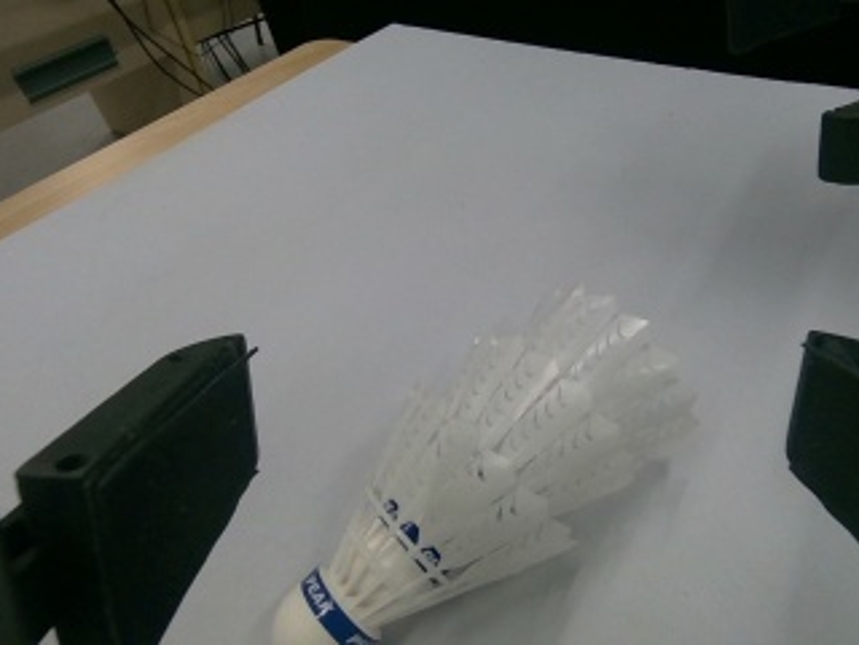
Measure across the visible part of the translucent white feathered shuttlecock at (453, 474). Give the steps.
Real size ≈ 5.3 cm
Edge pixels: (403, 416), (530, 562)
Apparent size = √((530 − 403)² + (562 − 416)²) = 194 px
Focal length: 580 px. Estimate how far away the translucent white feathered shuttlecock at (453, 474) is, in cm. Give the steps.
Depth = focal length × real size ÷ apparent size = 580 × 5.3 ÷ 194 = 15.8 cm
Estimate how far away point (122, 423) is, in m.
0.067
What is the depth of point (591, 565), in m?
0.176
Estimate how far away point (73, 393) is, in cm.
24.7
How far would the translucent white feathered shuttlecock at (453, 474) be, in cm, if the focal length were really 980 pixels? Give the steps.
Depth = focal length × real size ÷ apparent size = 980 × 5.3 ÷ 194 = 26.8 cm
